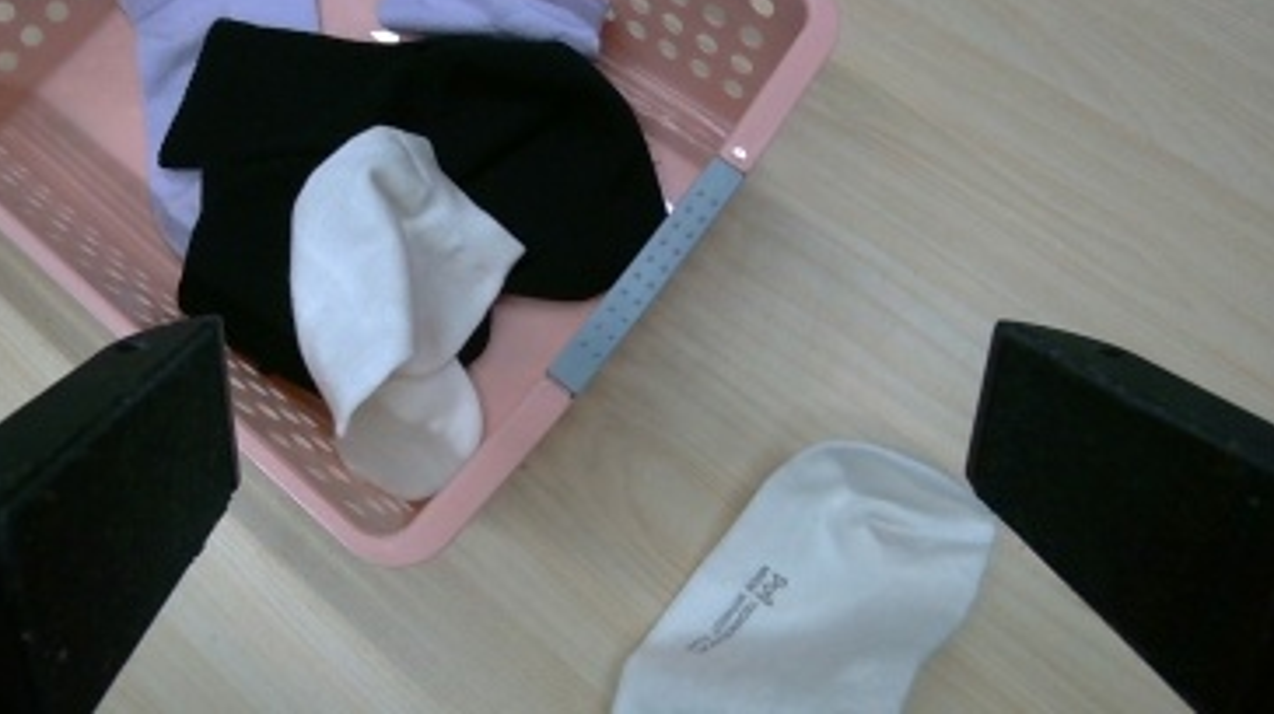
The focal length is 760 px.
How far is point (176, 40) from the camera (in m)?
0.326
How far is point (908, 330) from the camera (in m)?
0.278
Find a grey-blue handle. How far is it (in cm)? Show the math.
Pixel: (624, 302)
Opposite edges: (563, 382), (733, 165)
Size in the image = √((733 − 563)² + (382 − 165)²) = 276 px
Physical size ≈ 7.8 cm
Distance from the camera = focal length × physical size ÷ size in the image = 760 × 7.8 ÷ 276 = 21.5 cm
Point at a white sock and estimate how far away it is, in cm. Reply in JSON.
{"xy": [810, 617], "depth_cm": 25.3}
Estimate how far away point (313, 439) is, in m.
0.246
